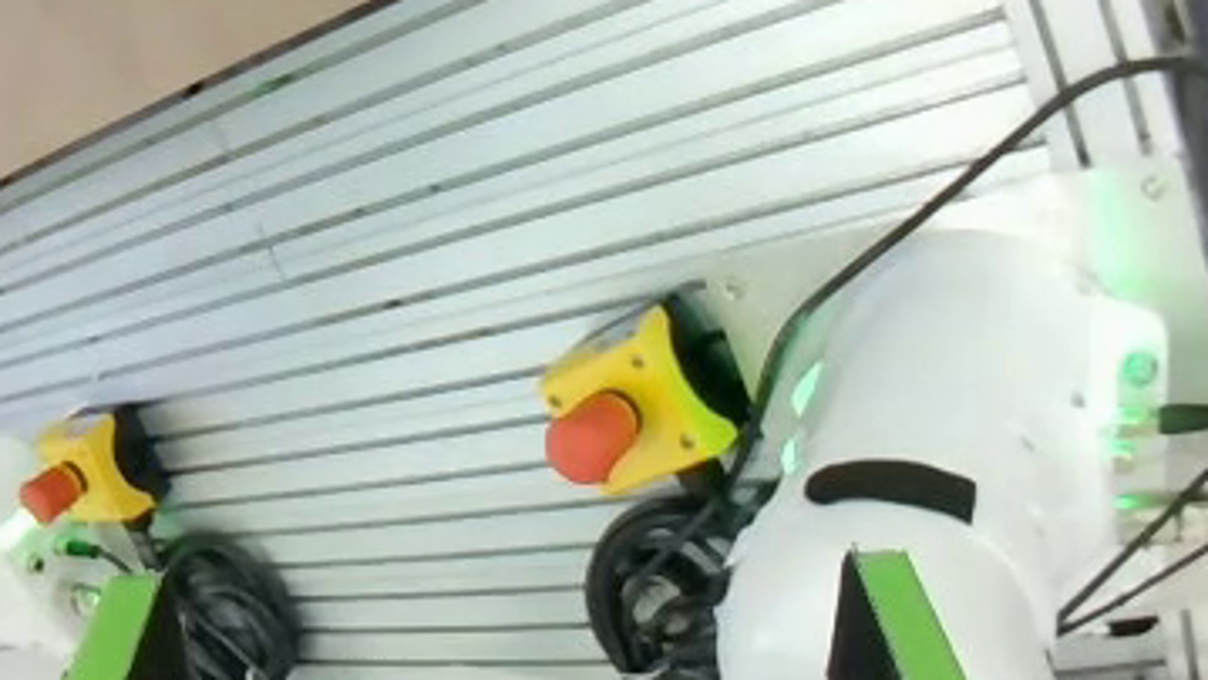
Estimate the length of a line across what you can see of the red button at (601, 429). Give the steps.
Actual size: about 4.8 cm
Edges: (559, 472), (628, 403)
Size in the image = sqrt((628 - 559)^2 + (472 - 403)^2) = 98 px
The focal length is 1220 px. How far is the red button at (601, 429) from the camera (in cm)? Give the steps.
Depth = focal length * actual size / size in the image = 1220 * 4.8 / 98 = 59.8 cm
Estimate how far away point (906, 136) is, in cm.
54.2
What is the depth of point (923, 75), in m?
0.528
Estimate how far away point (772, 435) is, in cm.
61.4
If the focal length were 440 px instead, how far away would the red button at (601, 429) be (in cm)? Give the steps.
Depth = focal length * actual size / size in the image = 440 * 4.8 / 98 = 21.6 cm
